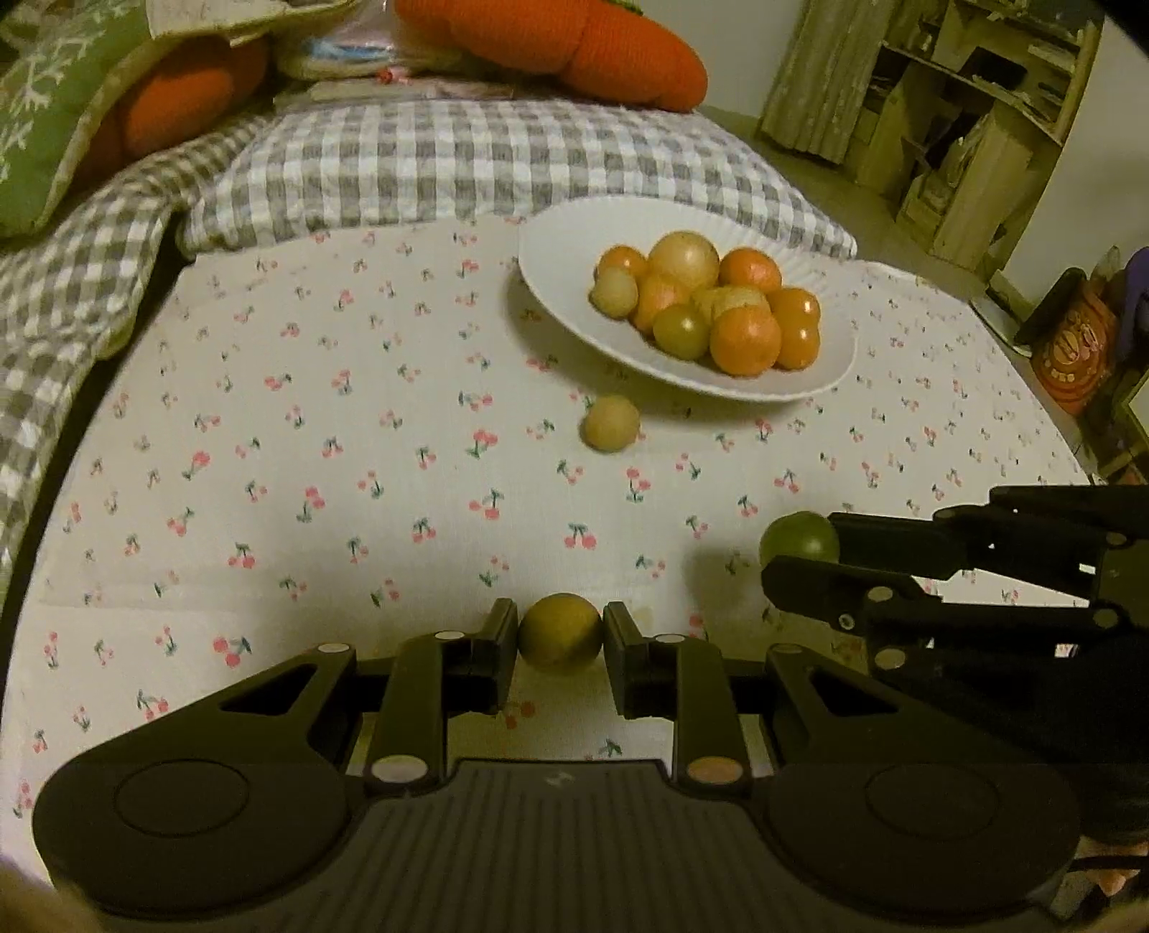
First claim: the small green-brown round fruit @ column 612, row 423 is nearer the camera than the small greenish-yellow round fruit @ column 560, row 629. Second claim: the small greenish-yellow round fruit @ column 560, row 629 is nearer the camera than the small green-brown round fruit @ column 612, row 423. Which is false, the first claim or the second claim?
the first claim

Once the photo is flipped left to right, which side of the frame holds the cherry-print cloth @ column 337, row 442, right or left?
right

